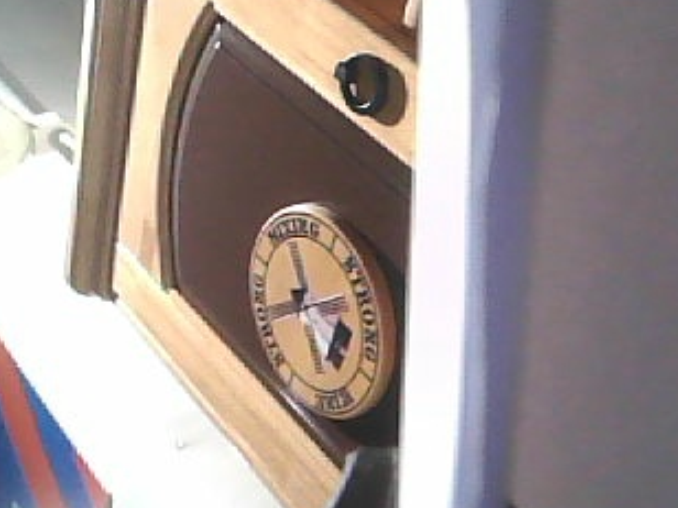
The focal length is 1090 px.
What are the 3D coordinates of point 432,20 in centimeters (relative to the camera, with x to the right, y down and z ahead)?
(0.7, -1.7, 8.0)

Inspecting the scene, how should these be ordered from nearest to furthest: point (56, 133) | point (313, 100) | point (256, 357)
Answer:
point (313, 100), point (256, 357), point (56, 133)

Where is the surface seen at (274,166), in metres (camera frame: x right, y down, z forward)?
(-0.056, -0.078, 0.973)

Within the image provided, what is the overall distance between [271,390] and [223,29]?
34.4 centimetres

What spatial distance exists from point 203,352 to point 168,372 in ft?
0.349

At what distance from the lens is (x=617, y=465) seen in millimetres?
177

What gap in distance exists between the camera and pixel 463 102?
74mm

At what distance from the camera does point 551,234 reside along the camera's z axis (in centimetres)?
19.1

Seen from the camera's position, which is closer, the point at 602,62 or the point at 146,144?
the point at 602,62

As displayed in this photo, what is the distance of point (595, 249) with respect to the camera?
17.2 centimetres

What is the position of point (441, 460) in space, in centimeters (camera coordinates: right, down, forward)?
(1.0, 2.0, 10.3)

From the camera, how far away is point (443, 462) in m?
0.102

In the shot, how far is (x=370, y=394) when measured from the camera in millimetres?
884

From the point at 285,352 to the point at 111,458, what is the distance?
21.95 inches

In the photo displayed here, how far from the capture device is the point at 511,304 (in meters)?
0.076

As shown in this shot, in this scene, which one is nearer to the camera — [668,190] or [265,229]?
[668,190]

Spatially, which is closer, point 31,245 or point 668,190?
point 668,190

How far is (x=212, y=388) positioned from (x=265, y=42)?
1.316 ft

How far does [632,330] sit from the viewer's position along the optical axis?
16.8 cm

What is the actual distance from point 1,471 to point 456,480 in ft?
6.131

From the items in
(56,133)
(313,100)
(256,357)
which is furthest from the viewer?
(56,133)

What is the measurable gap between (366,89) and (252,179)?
22.9 cm

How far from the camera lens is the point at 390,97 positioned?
80.1 centimetres
